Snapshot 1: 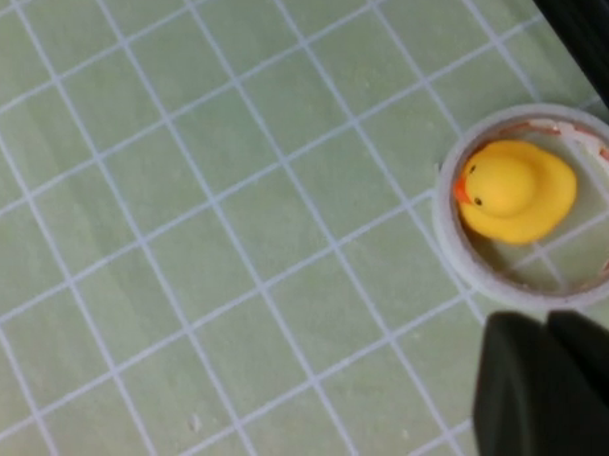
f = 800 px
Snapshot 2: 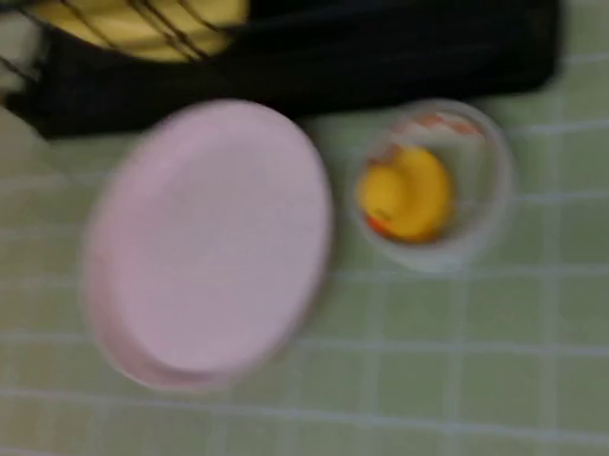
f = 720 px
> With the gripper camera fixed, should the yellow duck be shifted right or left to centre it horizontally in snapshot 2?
Left.
